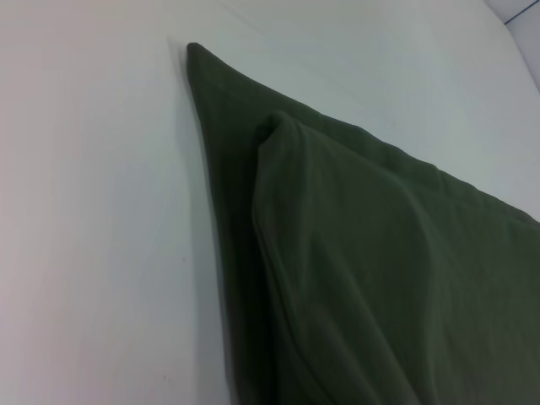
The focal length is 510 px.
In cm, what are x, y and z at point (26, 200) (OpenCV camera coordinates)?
(-7.7, -0.2, 16.9)

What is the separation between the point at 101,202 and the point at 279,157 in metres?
0.101

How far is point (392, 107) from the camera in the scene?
1.412 feet

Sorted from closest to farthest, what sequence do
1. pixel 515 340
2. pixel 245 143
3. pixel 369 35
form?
pixel 245 143
pixel 515 340
pixel 369 35

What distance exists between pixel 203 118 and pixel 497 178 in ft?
1.312

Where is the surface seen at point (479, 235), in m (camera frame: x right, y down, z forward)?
(0.173, 0.024, 0.417)

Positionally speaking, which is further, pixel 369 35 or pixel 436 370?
pixel 369 35

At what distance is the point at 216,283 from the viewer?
20.8 centimetres

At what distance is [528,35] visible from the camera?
3.315 ft

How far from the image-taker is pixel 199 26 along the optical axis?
0.286 metres

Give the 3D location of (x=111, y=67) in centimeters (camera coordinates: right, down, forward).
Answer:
(-6.6, -6.0, 22.4)

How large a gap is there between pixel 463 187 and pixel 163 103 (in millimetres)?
297

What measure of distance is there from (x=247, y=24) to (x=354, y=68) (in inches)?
4.74

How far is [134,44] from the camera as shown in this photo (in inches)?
9.49

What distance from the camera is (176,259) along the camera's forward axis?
0.658 ft

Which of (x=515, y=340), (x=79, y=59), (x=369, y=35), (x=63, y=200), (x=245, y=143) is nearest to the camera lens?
(x=63, y=200)

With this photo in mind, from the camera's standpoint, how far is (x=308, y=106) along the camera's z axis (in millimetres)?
321

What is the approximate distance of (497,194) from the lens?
516 millimetres

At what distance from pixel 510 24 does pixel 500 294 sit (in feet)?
2.763

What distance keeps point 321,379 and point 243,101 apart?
0.145 metres

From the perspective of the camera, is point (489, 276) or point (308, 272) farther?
point (489, 276)

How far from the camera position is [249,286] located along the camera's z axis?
21.9cm

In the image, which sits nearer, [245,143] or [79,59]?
[79,59]
